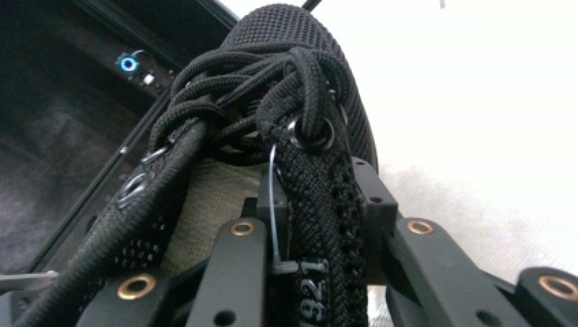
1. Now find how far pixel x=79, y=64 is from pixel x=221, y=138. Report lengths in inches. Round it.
Estimated: 57 inches.
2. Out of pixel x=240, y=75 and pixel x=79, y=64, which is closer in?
That would be pixel x=240, y=75.
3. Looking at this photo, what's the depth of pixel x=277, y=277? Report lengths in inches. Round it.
3 inches.
